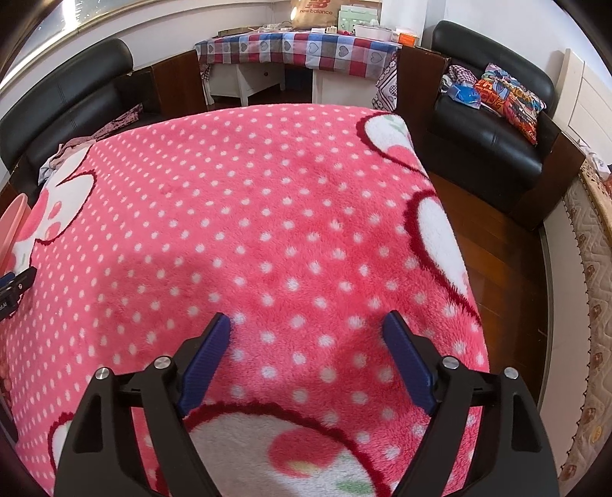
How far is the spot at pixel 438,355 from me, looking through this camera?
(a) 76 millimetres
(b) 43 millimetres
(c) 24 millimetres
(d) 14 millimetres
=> a
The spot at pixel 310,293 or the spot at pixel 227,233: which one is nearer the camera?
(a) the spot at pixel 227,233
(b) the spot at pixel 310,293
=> b
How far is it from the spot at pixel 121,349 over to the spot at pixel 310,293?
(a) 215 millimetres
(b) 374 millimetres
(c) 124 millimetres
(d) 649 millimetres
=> c
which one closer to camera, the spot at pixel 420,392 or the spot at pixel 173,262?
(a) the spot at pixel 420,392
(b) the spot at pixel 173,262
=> a
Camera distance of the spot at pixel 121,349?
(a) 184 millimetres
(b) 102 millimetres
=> b
